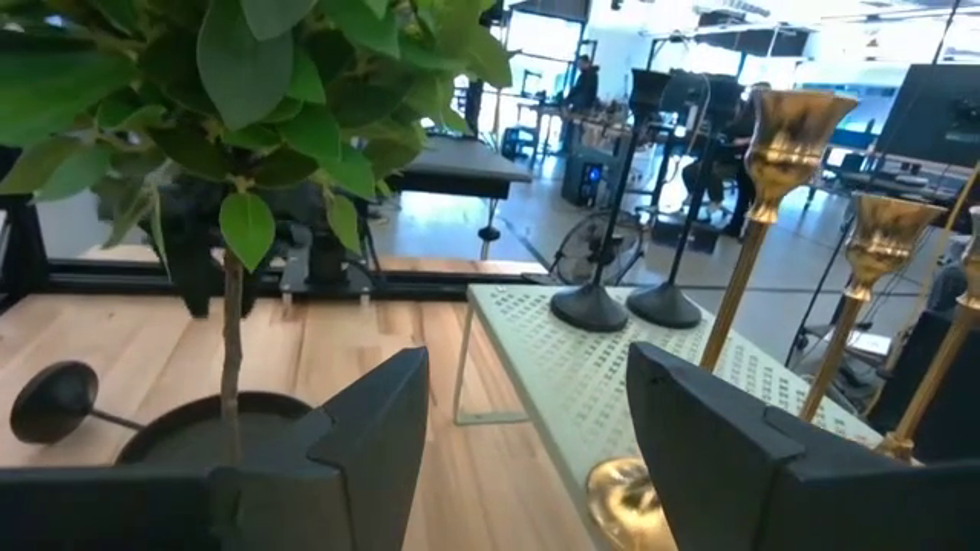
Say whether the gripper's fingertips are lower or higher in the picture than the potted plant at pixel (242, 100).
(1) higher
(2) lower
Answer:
(2) lower
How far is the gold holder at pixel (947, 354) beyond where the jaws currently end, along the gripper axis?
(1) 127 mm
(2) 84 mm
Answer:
(1) 127 mm
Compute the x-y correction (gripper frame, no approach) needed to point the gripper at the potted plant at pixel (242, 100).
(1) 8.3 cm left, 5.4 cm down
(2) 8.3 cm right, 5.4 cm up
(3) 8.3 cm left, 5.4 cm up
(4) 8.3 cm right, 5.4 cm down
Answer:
(3) 8.3 cm left, 5.4 cm up
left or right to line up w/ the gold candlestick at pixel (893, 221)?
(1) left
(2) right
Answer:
(2) right
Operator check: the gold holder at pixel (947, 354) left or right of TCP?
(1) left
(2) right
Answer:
(2) right
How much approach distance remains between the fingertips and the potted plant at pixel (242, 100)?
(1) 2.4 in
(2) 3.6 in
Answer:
(1) 2.4 in
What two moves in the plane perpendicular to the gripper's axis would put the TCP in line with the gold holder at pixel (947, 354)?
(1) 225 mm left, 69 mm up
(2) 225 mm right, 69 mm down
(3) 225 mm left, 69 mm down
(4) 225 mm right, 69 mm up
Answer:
(2) 225 mm right, 69 mm down
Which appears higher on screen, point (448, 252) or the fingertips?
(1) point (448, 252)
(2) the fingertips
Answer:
(1) point (448, 252)
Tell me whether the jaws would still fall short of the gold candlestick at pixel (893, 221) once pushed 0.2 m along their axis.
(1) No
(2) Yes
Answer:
(1) No
